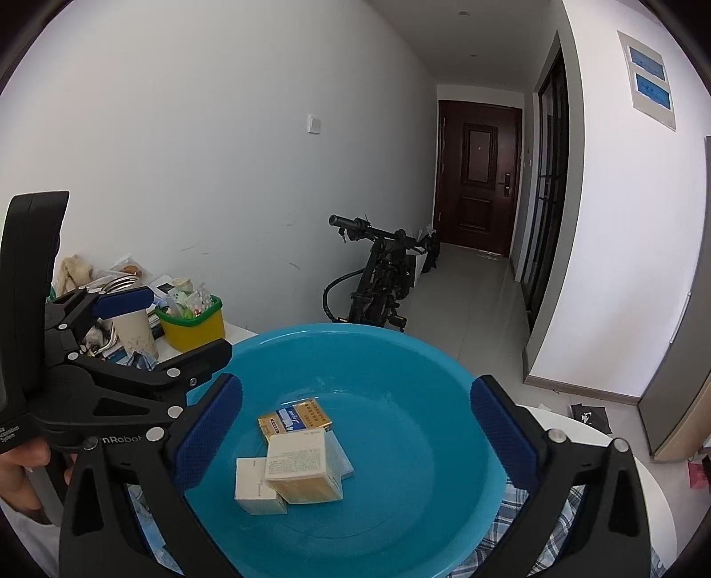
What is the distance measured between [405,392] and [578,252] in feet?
4.037

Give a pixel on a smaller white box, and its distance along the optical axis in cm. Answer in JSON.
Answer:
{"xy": [250, 487], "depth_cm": 20.3}

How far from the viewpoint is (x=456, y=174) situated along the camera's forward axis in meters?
3.404

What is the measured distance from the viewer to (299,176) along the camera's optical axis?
3.697 feet

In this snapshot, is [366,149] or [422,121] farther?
[422,121]

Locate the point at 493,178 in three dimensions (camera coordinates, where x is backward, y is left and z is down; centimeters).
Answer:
(-317.7, -193.3, -164.6)

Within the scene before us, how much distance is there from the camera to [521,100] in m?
2.461

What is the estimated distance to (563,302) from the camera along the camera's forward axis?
42.81 inches

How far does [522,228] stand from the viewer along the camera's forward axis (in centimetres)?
273.2

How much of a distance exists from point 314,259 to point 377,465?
4.000ft

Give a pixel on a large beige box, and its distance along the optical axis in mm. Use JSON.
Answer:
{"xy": [305, 466], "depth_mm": 208}

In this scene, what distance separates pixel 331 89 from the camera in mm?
1113

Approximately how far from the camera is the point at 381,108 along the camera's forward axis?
1638mm

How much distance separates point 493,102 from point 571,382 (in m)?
3.585

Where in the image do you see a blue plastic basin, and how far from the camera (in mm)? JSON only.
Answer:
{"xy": [413, 355], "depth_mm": 337}

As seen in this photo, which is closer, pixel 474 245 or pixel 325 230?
pixel 325 230

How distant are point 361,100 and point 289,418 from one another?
5.777 ft

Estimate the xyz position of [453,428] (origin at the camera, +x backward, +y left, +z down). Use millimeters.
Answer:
(-261, -109, 142)

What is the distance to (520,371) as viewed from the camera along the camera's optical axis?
146.3cm

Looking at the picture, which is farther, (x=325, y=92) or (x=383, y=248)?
(x=325, y=92)

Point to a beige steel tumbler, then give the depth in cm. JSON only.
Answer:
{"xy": [133, 320], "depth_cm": 36.7}
